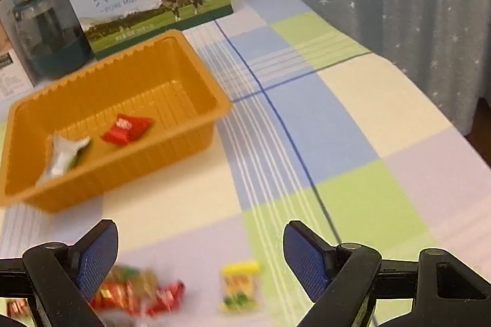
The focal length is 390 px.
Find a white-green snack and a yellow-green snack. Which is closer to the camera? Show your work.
White-green snack: at (63, 158), depth: about 45.8 cm
Yellow-green snack: at (241, 287), depth: about 28.7 cm
Compare the depths: 28.7 < 45.8
Answer: yellow-green snack
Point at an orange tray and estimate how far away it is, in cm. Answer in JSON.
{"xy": [202, 84], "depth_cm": 43.1}
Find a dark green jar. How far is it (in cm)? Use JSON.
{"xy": [50, 32], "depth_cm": 64.7}
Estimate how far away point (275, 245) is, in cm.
31.9
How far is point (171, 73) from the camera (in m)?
0.545
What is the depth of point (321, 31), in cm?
55.5
